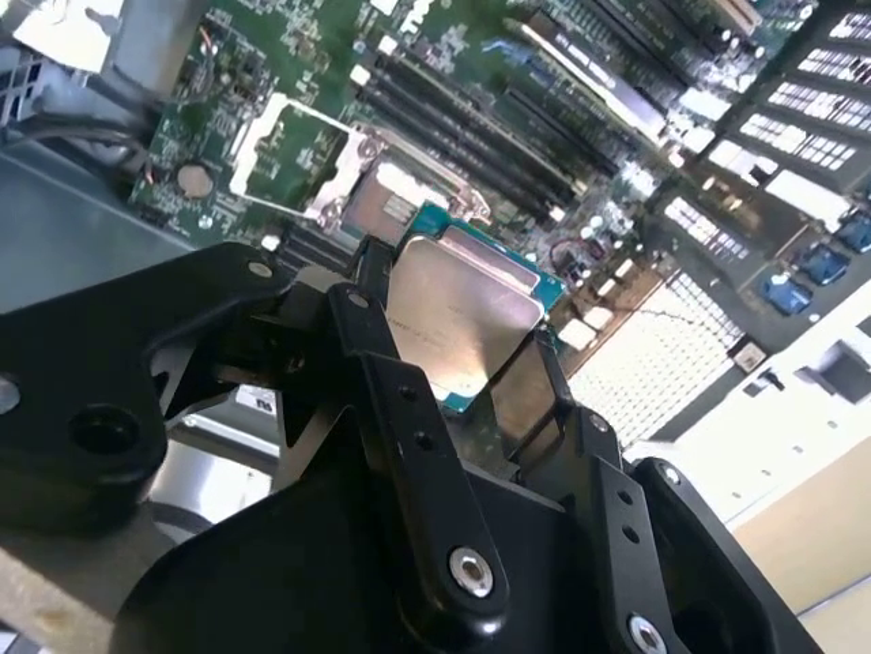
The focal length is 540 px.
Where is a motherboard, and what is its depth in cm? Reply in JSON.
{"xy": [324, 119], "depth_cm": 29.0}
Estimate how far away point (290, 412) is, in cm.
10.3
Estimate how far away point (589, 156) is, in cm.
33.6
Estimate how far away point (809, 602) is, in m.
2.552
